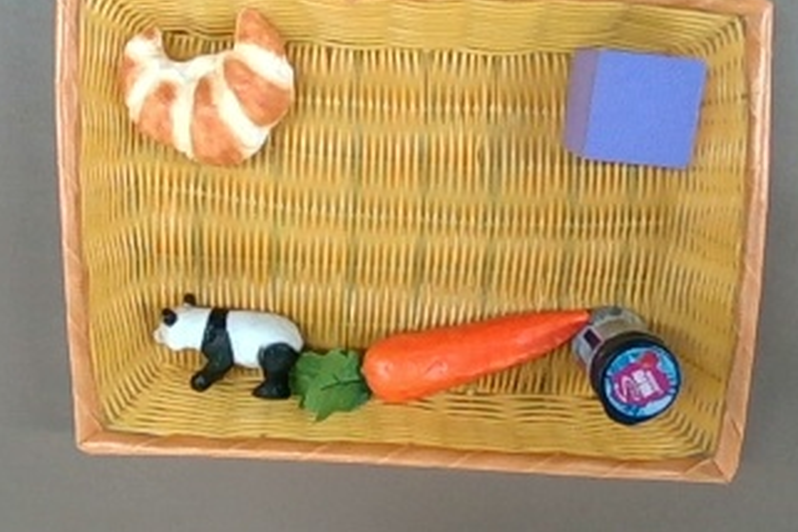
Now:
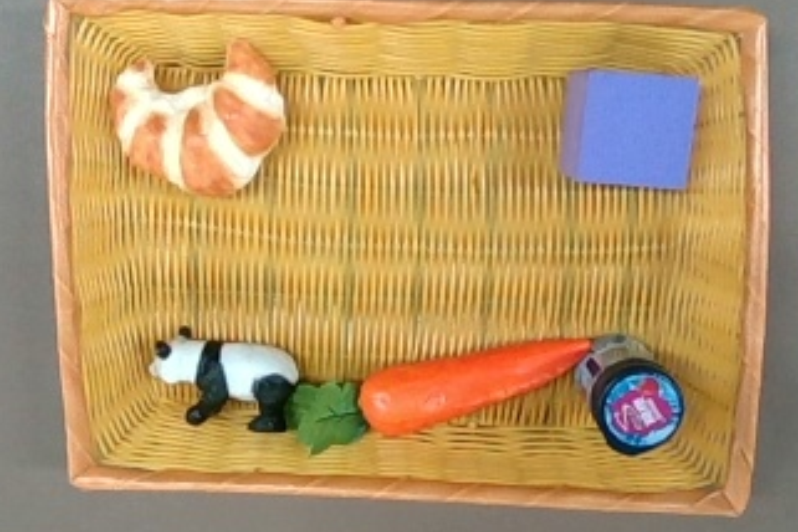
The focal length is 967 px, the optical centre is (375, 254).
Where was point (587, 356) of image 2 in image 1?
[585, 328]
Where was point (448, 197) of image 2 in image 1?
[452, 170]
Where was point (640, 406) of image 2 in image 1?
[639, 378]
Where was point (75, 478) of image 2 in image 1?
[82, 443]
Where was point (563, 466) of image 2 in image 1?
[559, 433]
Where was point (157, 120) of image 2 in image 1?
[167, 89]
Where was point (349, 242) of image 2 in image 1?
[353, 212]
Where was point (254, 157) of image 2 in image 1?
[263, 128]
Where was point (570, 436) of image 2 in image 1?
[565, 404]
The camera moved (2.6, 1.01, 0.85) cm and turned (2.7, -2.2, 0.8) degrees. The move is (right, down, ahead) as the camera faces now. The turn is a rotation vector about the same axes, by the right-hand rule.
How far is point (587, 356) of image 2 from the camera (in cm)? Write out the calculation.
Match in image 1: (585, 328)
Lens distortion: small
With the camera's turn undone = (585, 328) rotated by (-2.7, 2.2, -0.8) degrees = (627, 372)
Parallax in x = 627 - 587 = 40 px
Pixels from centre = 627 - 375 = 252 px
Depth = (focal length · move right - pixels from centre · move ahead) / parallax = (967 · 2.6 - 252 · 0.85) / 40 = (2514.2 - 214.2) / 40 = 2300 / 40 = 57.5 cm
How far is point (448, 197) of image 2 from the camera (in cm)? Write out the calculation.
Match in image 1: (452, 170)
Lens distortion: small
With the camera's turn undone = (452, 170) rotated by (-2.7, 2.2, -0.8) degrees = (488, 214)
Parallax in x = 488 - 448 = 40 px
Pixels from centre = 488 - 375 = 113 px
Depth = (focal length · move right - pixels from centre · move ahead) / parallax = (967 · 2.6 - 113 · 0.85) / 40 = (2514.2 - 96.05) / 40 = 2418.15 / 40 = 60.5 cm
